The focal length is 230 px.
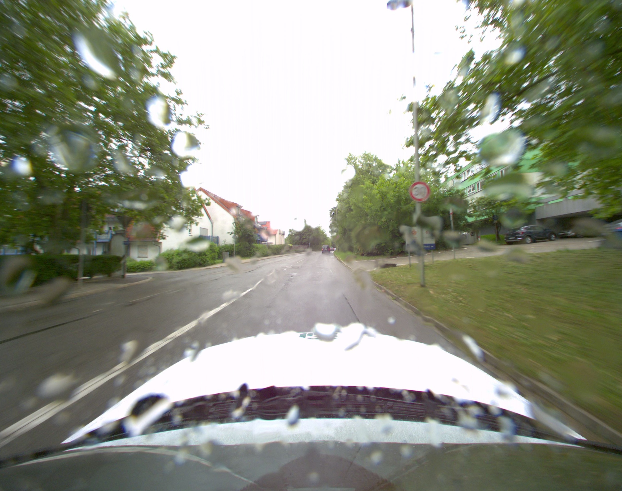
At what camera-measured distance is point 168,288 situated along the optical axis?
361 inches

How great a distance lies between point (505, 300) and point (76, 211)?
52.9ft

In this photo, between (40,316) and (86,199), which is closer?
(40,316)

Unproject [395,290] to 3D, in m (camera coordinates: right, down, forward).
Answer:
(2.48, 1.43, 7.20)

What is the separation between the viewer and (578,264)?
7.75 metres

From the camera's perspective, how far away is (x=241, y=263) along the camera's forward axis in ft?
79.2

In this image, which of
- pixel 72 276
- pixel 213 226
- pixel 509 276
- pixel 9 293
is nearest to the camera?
pixel 509 276

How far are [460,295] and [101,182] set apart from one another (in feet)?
43.1

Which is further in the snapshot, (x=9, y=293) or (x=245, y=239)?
(x=245, y=239)

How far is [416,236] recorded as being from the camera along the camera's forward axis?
12.2 m

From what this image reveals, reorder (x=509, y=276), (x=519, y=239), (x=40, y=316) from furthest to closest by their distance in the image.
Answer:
(x=519, y=239) > (x=509, y=276) > (x=40, y=316)

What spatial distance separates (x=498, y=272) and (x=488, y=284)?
2.12 meters

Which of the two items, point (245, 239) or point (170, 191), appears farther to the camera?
point (245, 239)

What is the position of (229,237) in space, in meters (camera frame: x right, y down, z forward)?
(-13.81, -1.02, 37.31)

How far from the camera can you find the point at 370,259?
2102 cm

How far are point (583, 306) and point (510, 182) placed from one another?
5.37 meters

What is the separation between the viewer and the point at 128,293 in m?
8.19

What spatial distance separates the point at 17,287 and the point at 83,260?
2129 millimetres

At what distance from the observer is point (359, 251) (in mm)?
25329

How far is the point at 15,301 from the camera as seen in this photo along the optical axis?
23.5 feet

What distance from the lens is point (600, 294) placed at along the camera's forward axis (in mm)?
4710

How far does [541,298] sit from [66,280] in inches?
667

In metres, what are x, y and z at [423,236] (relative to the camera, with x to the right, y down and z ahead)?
(5.67, -0.40, 12.21)
